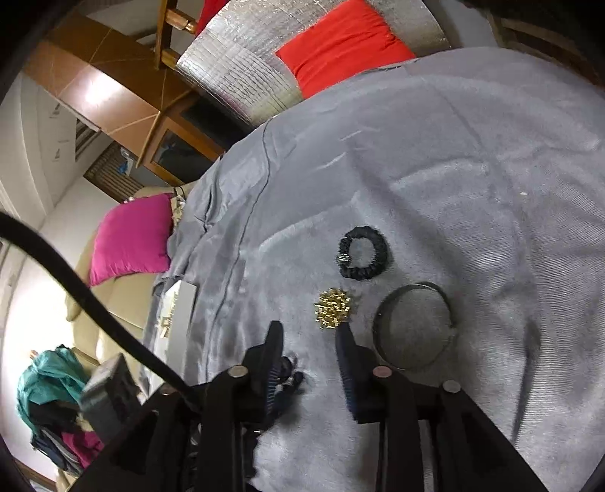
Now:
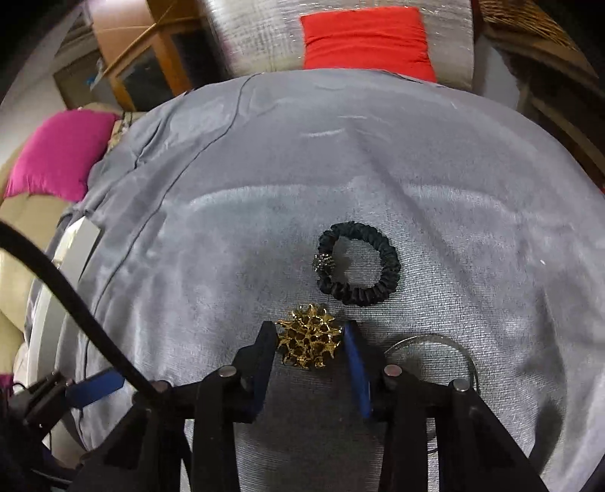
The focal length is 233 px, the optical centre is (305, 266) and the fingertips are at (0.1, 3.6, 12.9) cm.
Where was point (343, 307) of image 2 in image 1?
[357, 283]
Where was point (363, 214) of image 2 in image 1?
[363, 218]
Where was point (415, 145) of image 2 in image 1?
[394, 143]
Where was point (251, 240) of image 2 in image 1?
[302, 259]
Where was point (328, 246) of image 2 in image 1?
[343, 248]
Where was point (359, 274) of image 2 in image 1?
[365, 259]
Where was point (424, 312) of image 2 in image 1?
[409, 270]
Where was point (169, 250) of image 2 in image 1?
[253, 283]
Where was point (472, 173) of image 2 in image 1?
[440, 146]
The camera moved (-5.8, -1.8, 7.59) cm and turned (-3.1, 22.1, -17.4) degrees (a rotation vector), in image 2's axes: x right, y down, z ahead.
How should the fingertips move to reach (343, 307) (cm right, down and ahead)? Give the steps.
Same point in image 1: (357, 283)
Lens distortion: small
Without the rotation = (357, 283) rotated by (3.1, -22.1, 17.4) degrees = (262, 271)
Shift in x = 262 - 343 = -81 px
Pixels from centre = 262 - 305 = -43 px
Depth = (focal length * move right - pixels from centre * move ahead) / shift = (233 * (-5.8) - (-43) * 7.59) / (-81) = (-1351.4 - (-326.37)) / (-81) = -1025.03 / (-81) = 12.7 cm
Right of the camera = (x - centre x) * depth / focal length = (343 - 305) * 12.7 / 233 = 2.1 cm
Down from the camera = (y - centre y) * depth / focal length = (307 - 266) * 12.7 / 233 = 2.2 cm
Offset = (right, down, depth) - fingertips = (2.1, 2.2, 12.7) - (0.1, 3.6, 12.9) = (2.0, -1.4, -0.2) cm
Would closing now pinch that exact spot? maybe
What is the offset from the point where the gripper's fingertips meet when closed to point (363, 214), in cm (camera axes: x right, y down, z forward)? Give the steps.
Same point in image 1: (363, 218)
Lens distortion: small
Without the rotation = (363, 218) rotated by (3.1, -22.1, 17.4) degrees = (287, 212)
Shift in x = 287 - 363 = -76 px
Pixels from centre = 287 - 305 = -18 px
Depth = (focal length * move right - pixels from centre * move ahead) / shift = (233 * (-5.8) - (-18) * 7.59) / (-76) = (-1351.4 - (-136.62)) / (-76) = -1214.78 / (-76) = 16.0 cm
Right of the camera: about 4.1 cm
Down from the camera: about -3.7 cm
Offset = (right, down, depth) - fingertips = (4.1, -3.7, 16.0) - (0.1, 3.6, 12.9) = (4.0, -7.3, 3.1) cm
Would closing now pinch that exact spot? no
